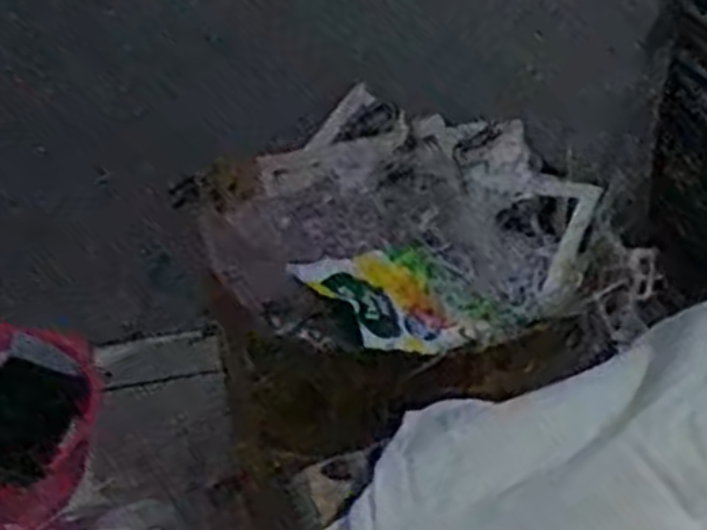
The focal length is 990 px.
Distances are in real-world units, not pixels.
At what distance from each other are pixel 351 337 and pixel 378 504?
0.804 feet

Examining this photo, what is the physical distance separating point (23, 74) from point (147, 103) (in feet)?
0.38

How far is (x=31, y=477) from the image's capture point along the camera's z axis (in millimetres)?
738

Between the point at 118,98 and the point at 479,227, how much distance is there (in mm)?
287

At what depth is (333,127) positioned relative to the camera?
2.646ft

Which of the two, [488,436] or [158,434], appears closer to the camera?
[488,436]

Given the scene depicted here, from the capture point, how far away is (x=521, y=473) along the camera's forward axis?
41.9cm

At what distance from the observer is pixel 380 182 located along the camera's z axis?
793 millimetres

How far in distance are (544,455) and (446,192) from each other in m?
0.39

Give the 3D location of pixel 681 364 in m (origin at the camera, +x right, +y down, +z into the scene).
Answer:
(0.139, 0.042, 0.427)

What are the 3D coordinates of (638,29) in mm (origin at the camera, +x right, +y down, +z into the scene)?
(240, -199, 852)

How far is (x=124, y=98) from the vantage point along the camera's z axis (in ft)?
2.24

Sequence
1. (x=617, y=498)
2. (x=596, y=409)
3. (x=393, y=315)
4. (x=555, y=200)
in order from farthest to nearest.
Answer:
1. (x=555, y=200)
2. (x=393, y=315)
3. (x=596, y=409)
4. (x=617, y=498)

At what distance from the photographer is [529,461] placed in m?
0.42

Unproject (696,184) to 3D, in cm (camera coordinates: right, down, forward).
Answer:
(30.8, -7.3, 90.8)

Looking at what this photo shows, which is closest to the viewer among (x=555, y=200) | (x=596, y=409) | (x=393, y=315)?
(x=596, y=409)

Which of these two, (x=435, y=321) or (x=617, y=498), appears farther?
(x=435, y=321)

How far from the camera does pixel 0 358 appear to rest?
2.675 feet

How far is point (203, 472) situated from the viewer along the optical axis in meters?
0.78

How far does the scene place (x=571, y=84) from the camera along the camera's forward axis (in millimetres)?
822

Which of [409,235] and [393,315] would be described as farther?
[409,235]

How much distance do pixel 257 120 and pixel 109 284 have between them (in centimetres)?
18.7

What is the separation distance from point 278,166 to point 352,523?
422 mm
